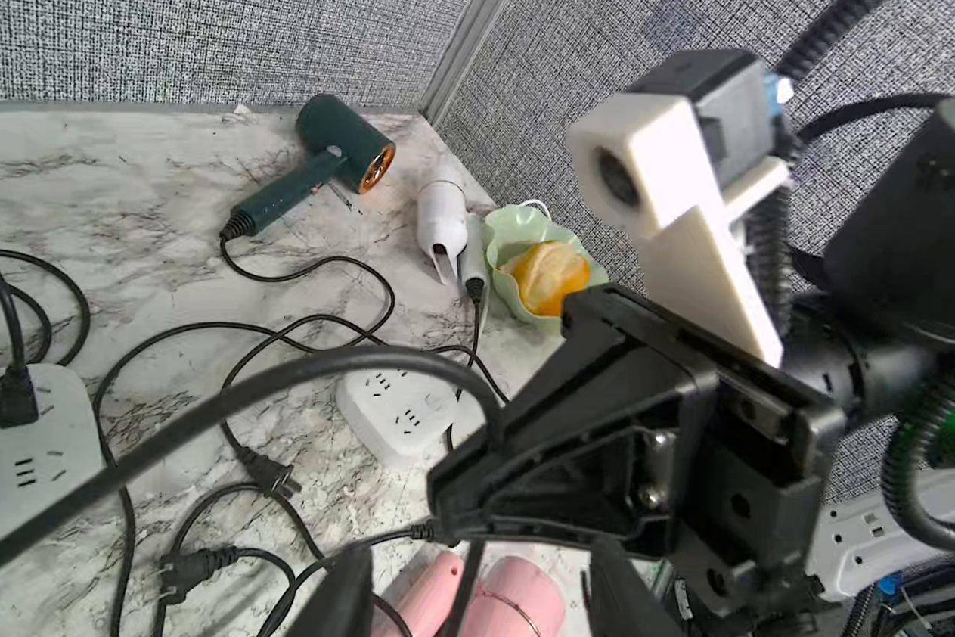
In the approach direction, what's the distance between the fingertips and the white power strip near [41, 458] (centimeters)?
15.8

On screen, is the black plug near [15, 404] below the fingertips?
no

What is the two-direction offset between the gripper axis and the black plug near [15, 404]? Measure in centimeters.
left by 26.4 and down by 10.6

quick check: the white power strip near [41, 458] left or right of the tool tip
left

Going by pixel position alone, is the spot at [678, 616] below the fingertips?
yes

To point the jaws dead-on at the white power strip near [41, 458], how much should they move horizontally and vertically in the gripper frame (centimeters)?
left by 25.4 and down by 13.5

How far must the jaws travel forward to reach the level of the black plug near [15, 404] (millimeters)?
167

